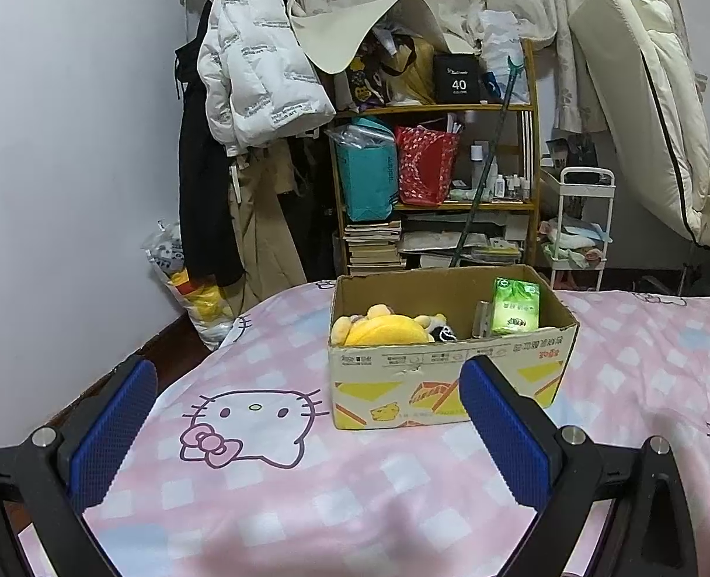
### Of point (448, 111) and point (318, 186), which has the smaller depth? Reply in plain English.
Point (448, 111), it seems.

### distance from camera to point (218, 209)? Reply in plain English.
The depth is 103.5 centimeters.

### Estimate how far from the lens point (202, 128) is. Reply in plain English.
About 94.5 centimeters.

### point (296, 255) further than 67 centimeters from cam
yes

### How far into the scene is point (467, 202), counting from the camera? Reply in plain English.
That's 113.1 centimeters.

